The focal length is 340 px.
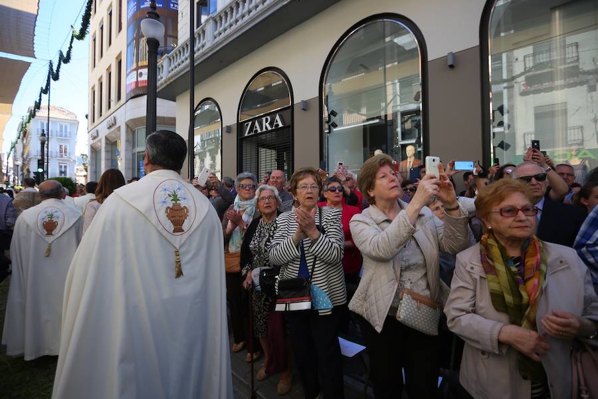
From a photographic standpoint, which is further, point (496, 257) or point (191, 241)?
point (191, 241)

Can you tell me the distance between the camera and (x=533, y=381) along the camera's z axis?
1805 mm

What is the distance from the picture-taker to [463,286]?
200cm

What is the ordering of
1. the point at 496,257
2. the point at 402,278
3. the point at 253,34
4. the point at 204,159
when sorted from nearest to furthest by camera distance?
the point at 496,257 < the point at 402,278 < the point at 253,34 < the point at 204,159

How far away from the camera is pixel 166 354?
7.35 ft

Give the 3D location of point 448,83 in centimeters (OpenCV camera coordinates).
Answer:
(296, -229, 676)

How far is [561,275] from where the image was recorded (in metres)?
1.80

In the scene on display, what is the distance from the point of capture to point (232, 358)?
13.1 feet

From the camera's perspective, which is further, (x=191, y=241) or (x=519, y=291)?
(x=191, y=241)

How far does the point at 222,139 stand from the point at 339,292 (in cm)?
1154

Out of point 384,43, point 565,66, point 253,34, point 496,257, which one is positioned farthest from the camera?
point 253,34

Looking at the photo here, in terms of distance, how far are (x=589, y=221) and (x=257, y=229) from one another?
107 inches

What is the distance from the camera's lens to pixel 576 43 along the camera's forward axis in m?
5.75

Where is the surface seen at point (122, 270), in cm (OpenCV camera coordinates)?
(-110, 44, 214)

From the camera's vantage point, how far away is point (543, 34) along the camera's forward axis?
6.10m

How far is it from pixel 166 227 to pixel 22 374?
323cm

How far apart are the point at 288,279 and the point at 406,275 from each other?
0.91 meters

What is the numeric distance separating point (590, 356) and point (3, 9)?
57.9 ft

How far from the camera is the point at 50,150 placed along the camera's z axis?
78000mm

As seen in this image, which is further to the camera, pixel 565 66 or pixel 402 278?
pixel 565 66

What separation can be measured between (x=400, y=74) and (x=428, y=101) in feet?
4.02

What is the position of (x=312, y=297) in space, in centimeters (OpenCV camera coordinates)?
(11, 77, 270)

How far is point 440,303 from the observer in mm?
2350
